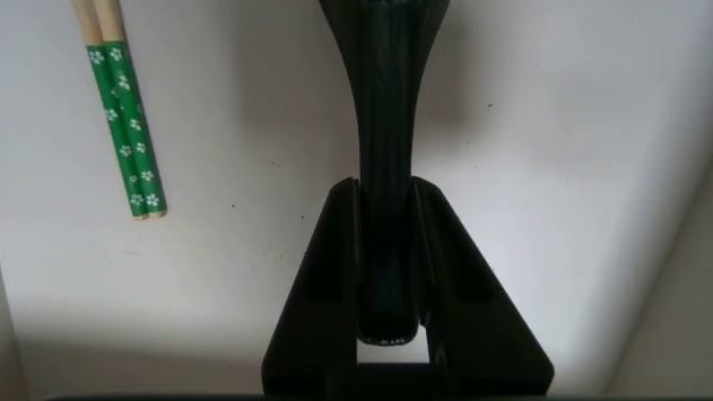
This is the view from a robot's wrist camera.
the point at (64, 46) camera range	15.3 cm
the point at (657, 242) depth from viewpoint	17.4 cm
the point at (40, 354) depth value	21.3 cm
